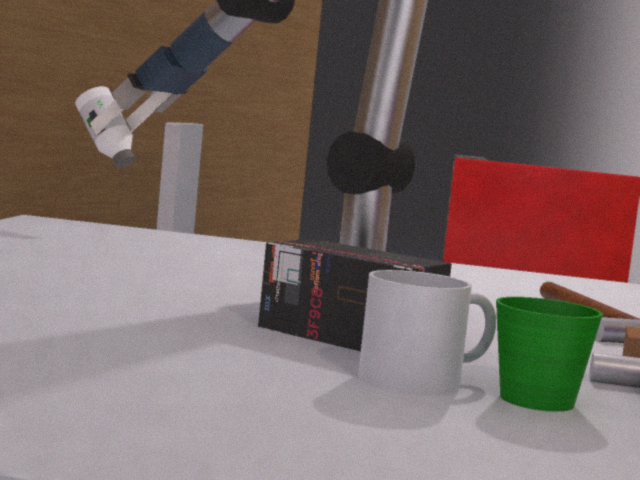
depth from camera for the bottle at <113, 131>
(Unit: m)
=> 1.53 m, roughly.
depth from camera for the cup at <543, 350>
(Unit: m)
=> 0.85 m, roughly.
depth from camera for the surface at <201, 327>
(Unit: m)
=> 1.05 m, roughly.
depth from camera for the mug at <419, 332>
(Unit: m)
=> 0.87 m, roughly.
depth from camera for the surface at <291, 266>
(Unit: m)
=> 1.05 m, roughly.
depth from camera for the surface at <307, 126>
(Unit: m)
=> 6.42 m, roughly.
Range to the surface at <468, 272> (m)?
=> It's roughly 1.66 m from the lens.
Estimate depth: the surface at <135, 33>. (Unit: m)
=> Maybe 4.99 m.
